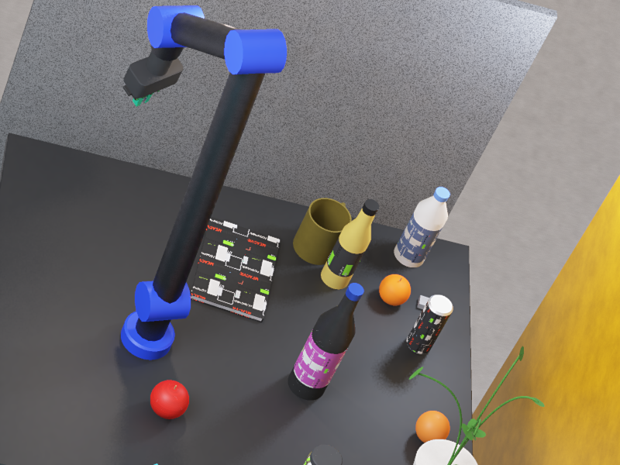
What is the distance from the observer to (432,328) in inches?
188.73

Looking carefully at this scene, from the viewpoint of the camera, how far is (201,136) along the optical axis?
5.197 meters

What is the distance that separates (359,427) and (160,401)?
423 millimetres

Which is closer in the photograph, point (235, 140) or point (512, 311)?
point (235, 140)

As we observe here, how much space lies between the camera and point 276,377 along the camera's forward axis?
15.415ft

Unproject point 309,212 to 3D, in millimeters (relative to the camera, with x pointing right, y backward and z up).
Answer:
(-1, -4868, 40)

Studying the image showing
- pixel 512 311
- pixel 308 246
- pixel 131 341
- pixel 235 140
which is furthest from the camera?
pixel 512 311

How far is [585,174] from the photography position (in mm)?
6488

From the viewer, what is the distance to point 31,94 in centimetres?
512.2

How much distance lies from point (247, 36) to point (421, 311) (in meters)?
0.923

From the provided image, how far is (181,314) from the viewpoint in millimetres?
4555

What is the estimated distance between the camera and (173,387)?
4511mm

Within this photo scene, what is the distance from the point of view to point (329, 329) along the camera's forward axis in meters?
4.547

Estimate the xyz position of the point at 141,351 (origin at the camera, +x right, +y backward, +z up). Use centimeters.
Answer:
(-32.2, -460.3, -22.7)

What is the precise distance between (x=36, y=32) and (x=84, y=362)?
2.600 feet

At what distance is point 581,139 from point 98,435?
2.474 m

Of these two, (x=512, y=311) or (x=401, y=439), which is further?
(x=512, y=311)
